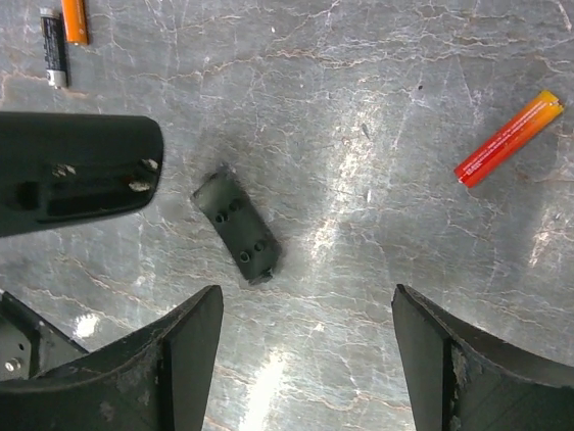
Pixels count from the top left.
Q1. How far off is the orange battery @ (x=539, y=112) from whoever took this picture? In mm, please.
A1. Looks like 143mm.

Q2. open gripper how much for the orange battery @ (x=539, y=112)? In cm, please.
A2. roughly 1.0cm

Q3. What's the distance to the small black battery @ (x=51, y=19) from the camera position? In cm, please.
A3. Somewhere near 22.9cm.

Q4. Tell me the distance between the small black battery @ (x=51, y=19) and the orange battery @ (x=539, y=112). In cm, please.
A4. Estimated: 26.2cm.

